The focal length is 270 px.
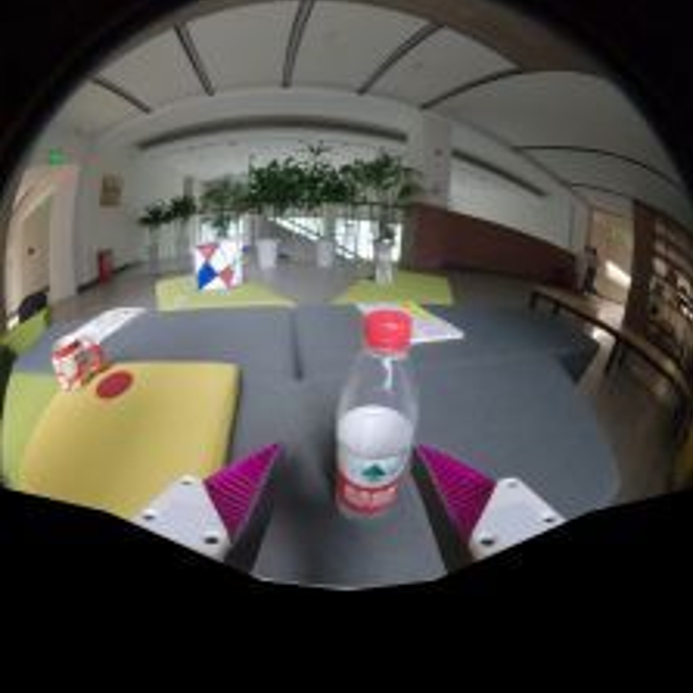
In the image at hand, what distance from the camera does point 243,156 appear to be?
19.192 feet

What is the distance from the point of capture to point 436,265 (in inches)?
182.41

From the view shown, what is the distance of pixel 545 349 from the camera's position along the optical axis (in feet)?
2.450

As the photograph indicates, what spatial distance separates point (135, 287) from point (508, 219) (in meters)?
9.463

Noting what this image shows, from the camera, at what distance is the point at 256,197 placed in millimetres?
3234

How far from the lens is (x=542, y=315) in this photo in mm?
1169

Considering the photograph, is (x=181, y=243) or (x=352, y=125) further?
(x=181, y=243)

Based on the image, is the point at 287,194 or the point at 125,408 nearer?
the point at 125,408

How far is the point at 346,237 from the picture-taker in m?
5.544

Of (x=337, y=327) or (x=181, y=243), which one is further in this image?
(x=181, y=243)

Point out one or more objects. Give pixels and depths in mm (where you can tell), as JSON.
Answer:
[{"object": "clear plastic water bottle", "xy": [377, 427]}, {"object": "yellow-green mat", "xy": [141, 427], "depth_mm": 286}, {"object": "grey table", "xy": [467, 386], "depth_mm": 525}]

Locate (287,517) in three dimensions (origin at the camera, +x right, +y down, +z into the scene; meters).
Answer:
(-0.066, 0.190, 0.253)

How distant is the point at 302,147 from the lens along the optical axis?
5.641 metres

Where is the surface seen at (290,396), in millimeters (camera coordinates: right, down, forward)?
(-98, 87, 467)

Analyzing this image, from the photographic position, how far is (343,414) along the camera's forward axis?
0.202 meters

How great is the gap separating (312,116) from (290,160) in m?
1.787

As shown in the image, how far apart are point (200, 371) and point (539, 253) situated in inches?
287.39

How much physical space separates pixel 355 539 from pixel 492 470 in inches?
8.54
